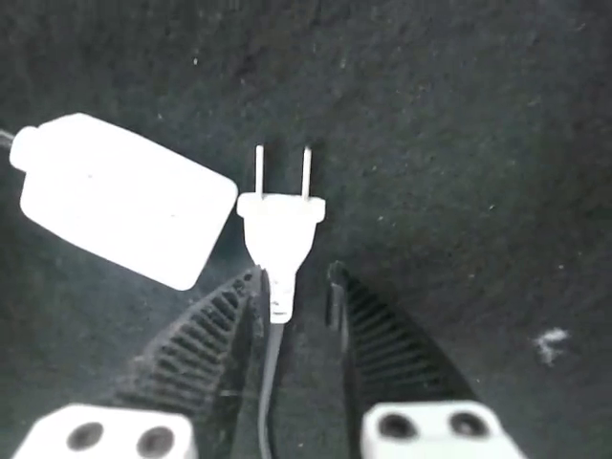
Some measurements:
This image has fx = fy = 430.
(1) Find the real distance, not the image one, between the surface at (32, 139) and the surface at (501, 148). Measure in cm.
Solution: 12.4 cm
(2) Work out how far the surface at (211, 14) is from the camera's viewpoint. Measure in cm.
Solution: 10.8 cm
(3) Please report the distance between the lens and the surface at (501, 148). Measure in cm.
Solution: 12.1 cm
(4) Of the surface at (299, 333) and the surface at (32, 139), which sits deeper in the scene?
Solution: the surface at (299, 333)
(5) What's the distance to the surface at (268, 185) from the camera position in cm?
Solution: 12.5 cm
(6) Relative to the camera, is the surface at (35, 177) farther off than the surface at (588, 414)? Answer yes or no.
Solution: no
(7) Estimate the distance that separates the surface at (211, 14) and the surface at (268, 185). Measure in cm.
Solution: 4.6 cm
